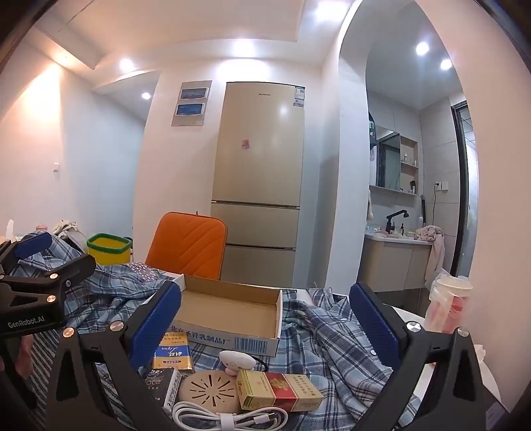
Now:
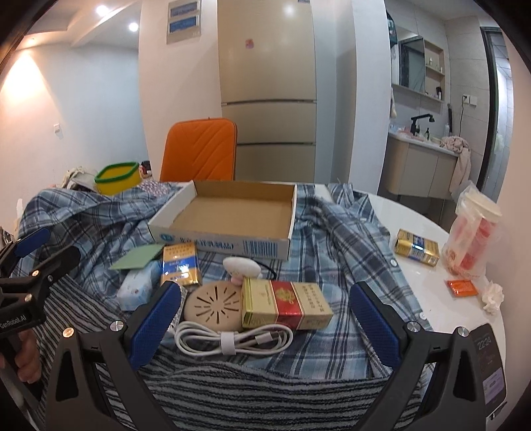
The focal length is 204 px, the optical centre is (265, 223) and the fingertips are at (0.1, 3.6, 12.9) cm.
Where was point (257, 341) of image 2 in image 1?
[255, 421]
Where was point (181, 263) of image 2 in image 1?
[174, 349]
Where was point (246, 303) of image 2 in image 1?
[246, 389]
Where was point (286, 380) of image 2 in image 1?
out of view
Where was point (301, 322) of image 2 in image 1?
[295, 405]
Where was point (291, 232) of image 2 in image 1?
[279, 332]
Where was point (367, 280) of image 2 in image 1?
[351, 369]
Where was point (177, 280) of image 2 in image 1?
[170, 364]
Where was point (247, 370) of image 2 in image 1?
out of view
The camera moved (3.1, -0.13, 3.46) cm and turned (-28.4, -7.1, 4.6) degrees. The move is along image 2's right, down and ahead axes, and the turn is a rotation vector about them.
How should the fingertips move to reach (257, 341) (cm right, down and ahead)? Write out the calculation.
Same point in image 1: (255, 421)
Lens distortion: too large to triangulate
Depth by eye: about 16.8 cm
Right of the camera: about -0.7 cm
Down from the camera: about 11.0 cm
Offset = (right, down, depth) - fingertips = (-0.7, 11.0, 16.8) - (0.1, 3.6, 12.9) = (-0.8, 7.4, 3.9) cm
Between the fingers? no
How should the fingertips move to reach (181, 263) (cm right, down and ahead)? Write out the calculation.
Same point in image 1: (174, 349)
Lens distortion: too large to triangulate
Depth by eye: about 26.5 cm
Right of the camera: about -11.7 cm
Down from the camera: about 5.5 cm
Offset = (right, down, depth) - fingertips = (-11.7, 5.5, 26.5) - (0.1, 3.6, 12.9) = (-11.8, 1.9, 13.6) cm
Between the fingers? no
